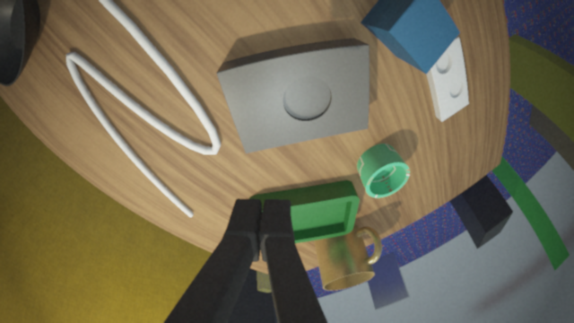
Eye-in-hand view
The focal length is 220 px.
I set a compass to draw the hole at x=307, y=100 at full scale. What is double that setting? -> 3 cm.
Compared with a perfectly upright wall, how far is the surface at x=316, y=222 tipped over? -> 89 degrees.
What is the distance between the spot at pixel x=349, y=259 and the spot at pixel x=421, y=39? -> 25 cm.
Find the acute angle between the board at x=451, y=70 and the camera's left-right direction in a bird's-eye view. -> 55 degrees.
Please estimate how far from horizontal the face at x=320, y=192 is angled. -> 90 degrees.
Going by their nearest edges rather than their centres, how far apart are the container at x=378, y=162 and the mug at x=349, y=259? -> 7 cm.
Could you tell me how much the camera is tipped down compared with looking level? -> 49 degrees.
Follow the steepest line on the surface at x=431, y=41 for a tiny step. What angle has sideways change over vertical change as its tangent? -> 90 degrees.
